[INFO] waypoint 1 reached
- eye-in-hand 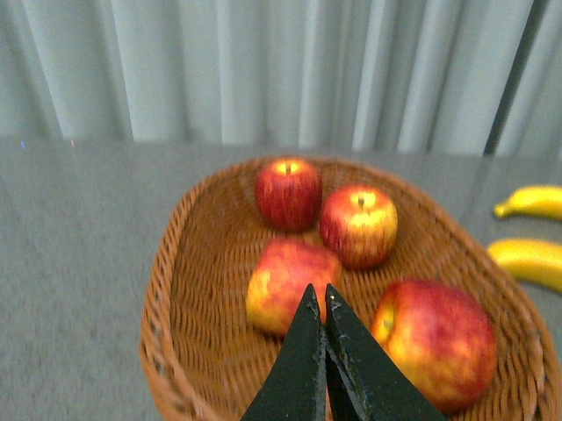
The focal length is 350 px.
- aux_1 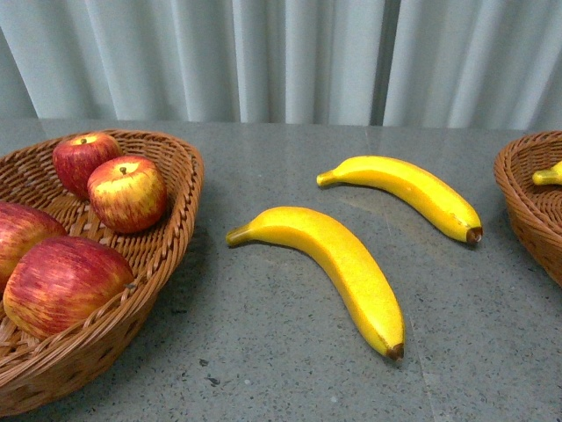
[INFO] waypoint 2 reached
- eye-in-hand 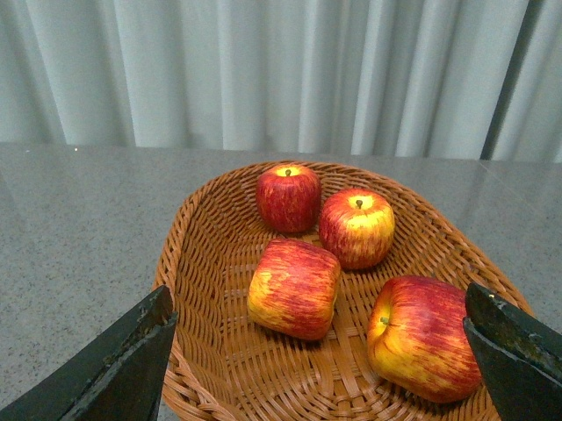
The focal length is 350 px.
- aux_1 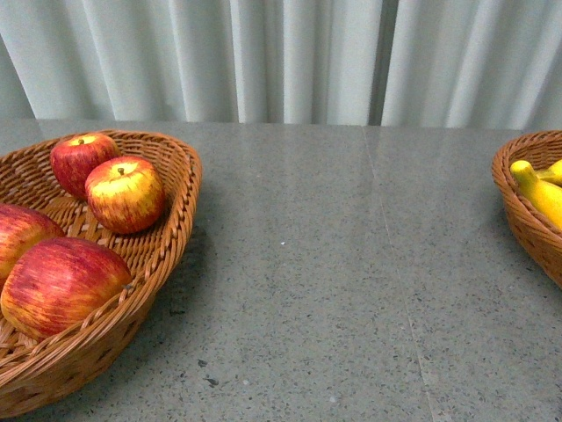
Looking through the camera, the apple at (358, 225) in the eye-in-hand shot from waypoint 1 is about 0.290 metres away.
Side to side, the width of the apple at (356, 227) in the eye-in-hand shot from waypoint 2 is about 0.067 metres.
